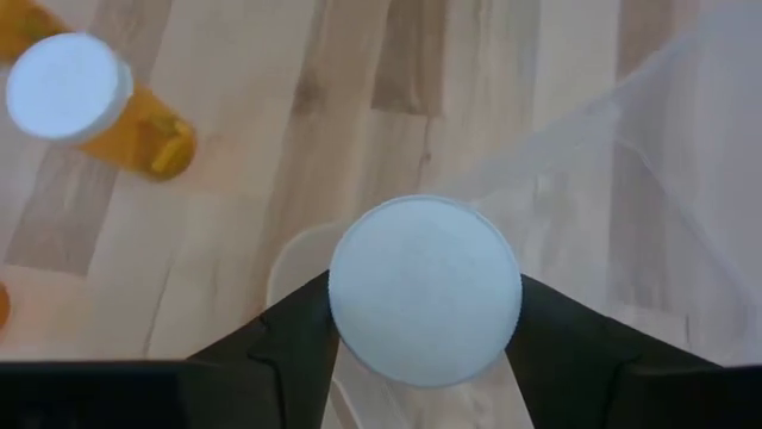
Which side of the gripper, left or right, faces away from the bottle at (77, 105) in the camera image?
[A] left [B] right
B
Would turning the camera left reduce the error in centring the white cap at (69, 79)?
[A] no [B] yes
B
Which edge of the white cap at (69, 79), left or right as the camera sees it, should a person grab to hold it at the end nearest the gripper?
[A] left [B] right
B
